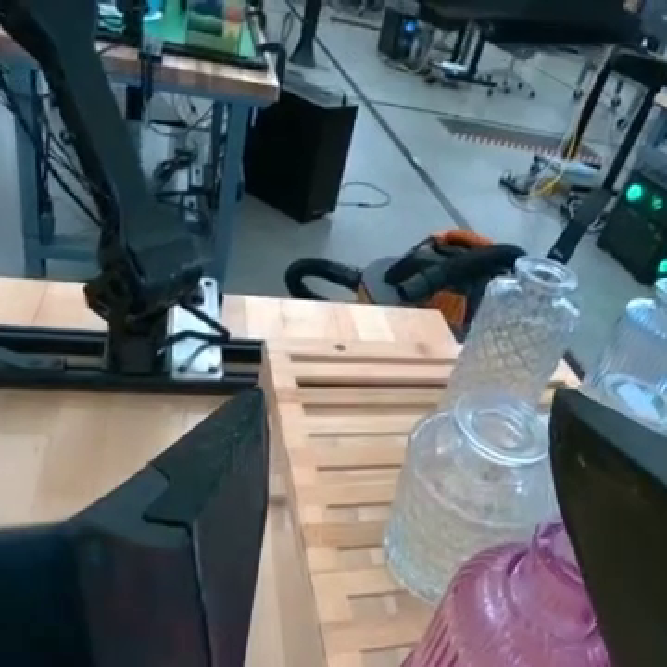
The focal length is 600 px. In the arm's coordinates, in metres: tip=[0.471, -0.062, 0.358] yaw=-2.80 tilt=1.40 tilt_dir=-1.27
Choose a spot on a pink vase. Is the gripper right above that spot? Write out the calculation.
Pink vase: at (541, 603)
Where the gripper would land: below the image
Error right in the image: about 0.071 m
Error up in the image: about 0.036 m
Image right, in the arm's axes = (cos(yaw), sin(yaw)) = (cos(-2.80), sin(-2.80)) = (-0.942, -0.335)
Image up, in the arm's axes = (-sin(yaw), cos(yaw)) = (0.335, -0.942)
Move = error right * image right + error up * image up = 0.071 * (-0.942, -0.335) + 0.036 * (0.335, -0.942) = (-0.055, -0.058) m
Target = tip + move = (0.471, -0.062) + (-0.055, -0.058) = (0.416, -0.120) m
Distance to move = sqrt((-0.055)^2 + (-0.058)^2) = 0.080 m
Lined up (within 0.02 m)? 0.080 >= 0.02, so no
